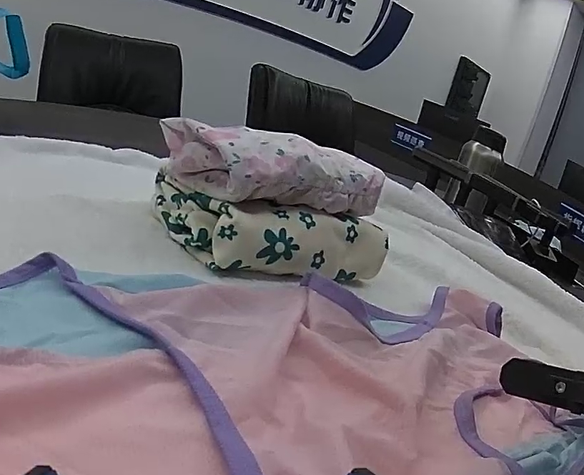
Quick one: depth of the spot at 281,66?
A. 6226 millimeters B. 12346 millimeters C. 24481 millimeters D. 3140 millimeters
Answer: D.
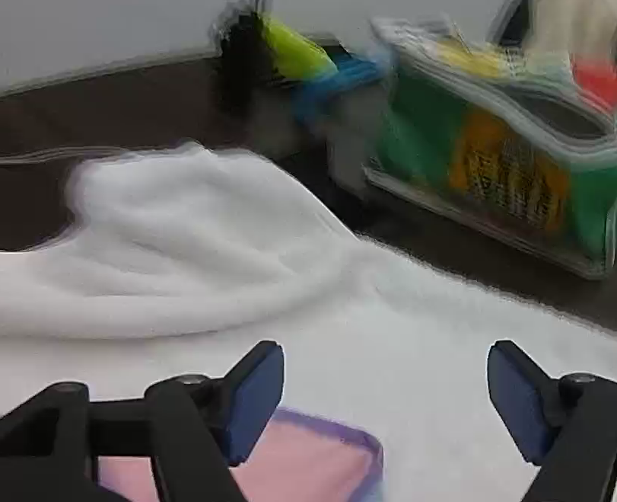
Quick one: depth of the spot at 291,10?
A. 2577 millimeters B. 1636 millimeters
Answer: A.
